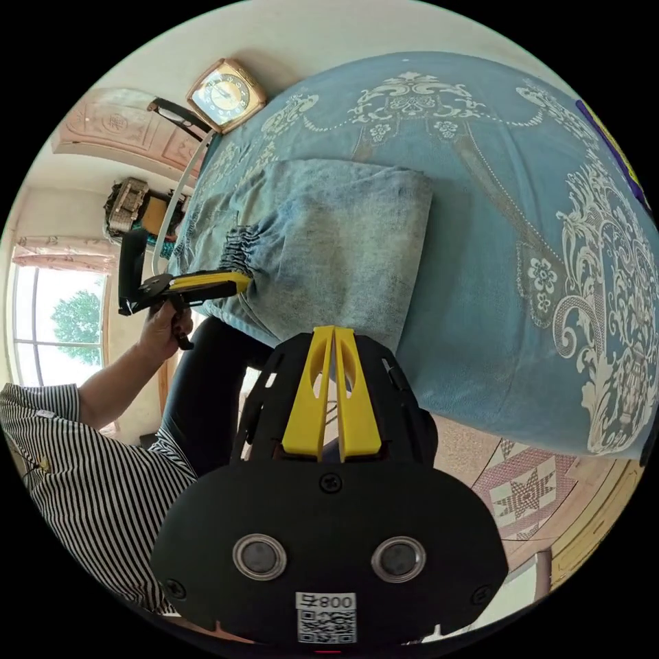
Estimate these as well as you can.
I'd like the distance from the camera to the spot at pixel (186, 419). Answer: 30.4 centimetres.
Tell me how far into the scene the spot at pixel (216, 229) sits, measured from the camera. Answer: 38.8 centimetres.
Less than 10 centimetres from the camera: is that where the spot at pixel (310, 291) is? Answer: No.
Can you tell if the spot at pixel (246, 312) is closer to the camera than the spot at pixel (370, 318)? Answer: No.
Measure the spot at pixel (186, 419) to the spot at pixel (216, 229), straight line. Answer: 44.2 centimetres.
